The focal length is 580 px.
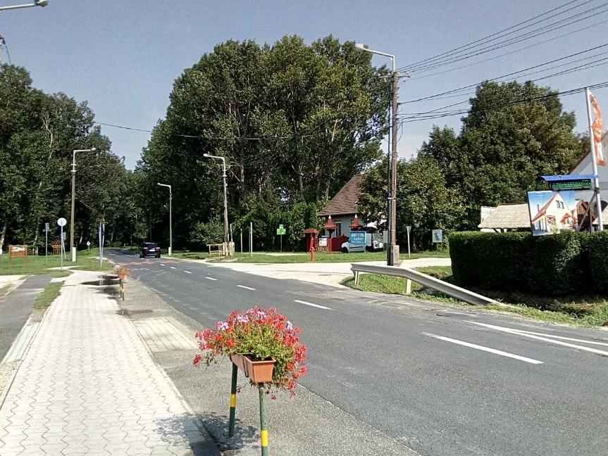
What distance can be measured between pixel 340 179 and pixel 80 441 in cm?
6201

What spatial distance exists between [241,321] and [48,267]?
3836cm

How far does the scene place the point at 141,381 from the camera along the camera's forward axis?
285 inches

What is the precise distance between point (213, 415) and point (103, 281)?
841 inches

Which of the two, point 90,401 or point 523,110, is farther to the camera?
point 523,110

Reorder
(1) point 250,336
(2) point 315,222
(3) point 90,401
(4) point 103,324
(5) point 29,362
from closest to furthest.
1. (1) point 250,336
2. (3) point 90,401
3. (5) point 29,362
4. (4) point 103,324
5. (2) point 315,222

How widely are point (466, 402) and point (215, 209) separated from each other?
187 ft

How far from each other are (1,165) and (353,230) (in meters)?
34.6

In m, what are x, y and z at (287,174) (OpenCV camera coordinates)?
(-1.88, -5.91, 63.60)

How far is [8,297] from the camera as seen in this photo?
19151 mm

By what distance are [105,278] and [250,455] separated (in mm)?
25082

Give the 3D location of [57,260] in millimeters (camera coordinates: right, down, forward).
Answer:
(-20610, 2729, 47965)

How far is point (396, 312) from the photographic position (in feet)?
46.8

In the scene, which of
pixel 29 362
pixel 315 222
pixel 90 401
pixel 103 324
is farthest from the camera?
pixel 315 222

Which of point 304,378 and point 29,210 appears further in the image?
point 29,210

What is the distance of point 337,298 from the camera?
58.5 ft

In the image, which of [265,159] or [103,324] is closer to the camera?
[103,324]

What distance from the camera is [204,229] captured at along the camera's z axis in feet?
196

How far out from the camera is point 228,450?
16.1 feet

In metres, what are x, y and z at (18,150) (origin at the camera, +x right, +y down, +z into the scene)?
(-28.06, -7.66, 56.12)

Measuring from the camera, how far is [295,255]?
154ft

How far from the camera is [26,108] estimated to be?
200ft

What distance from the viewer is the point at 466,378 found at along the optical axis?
23.7ft
